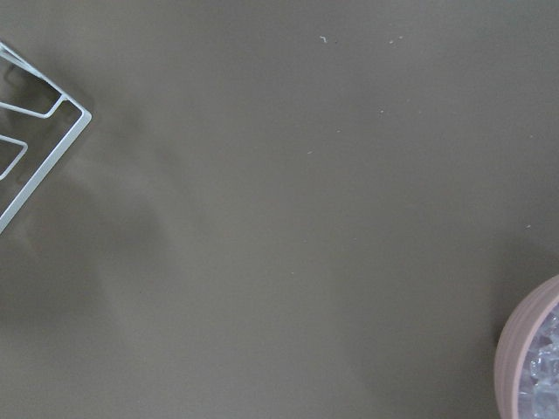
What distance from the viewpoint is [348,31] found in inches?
14.31

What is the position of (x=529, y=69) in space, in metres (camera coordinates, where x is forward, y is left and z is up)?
(0.356, -0.220, 0.126)

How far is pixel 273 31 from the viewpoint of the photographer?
1.201ft

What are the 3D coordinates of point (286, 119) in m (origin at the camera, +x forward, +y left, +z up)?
(0.363, -0.006, 0.083)

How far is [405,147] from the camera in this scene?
1.175 ft

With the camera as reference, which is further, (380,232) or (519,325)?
(380,232)

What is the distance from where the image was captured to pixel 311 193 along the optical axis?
36.0 cm

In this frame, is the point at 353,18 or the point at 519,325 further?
the point at 353,18

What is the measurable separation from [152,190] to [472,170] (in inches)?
11.18

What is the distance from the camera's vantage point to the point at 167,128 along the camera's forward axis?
36.7cm

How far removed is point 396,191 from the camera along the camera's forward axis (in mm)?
357

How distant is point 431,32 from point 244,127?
186mm

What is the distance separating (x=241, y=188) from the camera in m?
0.362

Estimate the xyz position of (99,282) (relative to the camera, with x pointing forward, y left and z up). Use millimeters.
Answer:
(364, 162, -63)

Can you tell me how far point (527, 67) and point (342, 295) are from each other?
25.8 centimetres

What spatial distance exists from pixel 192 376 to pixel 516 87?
38.2 cm

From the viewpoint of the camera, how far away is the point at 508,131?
1.165ft

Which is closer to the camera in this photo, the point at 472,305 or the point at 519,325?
the point at 519,325

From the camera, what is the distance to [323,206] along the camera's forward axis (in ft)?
1.178

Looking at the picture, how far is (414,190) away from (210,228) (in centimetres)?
18.3

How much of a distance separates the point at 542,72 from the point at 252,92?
0.256m
